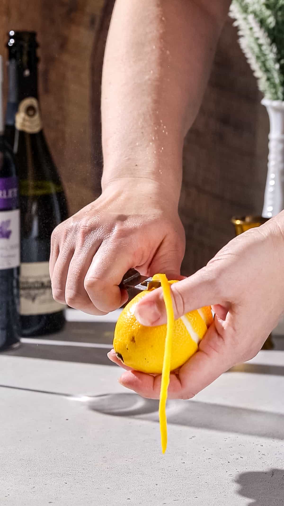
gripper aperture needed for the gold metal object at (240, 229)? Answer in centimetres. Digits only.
3.7
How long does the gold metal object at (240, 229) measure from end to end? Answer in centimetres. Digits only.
13.8
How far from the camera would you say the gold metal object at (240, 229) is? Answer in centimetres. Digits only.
100.6
